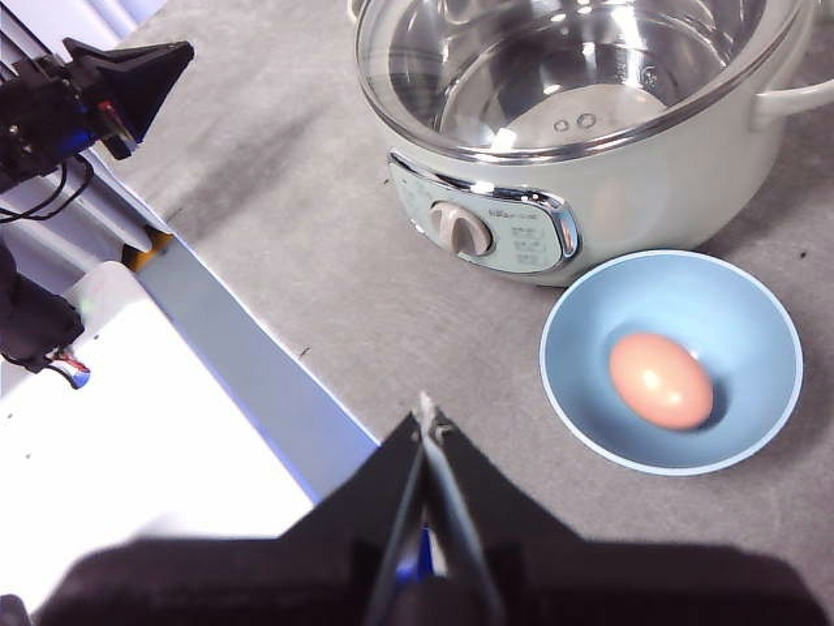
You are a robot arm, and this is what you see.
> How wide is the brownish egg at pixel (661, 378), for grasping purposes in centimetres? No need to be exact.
roughly 4 cm
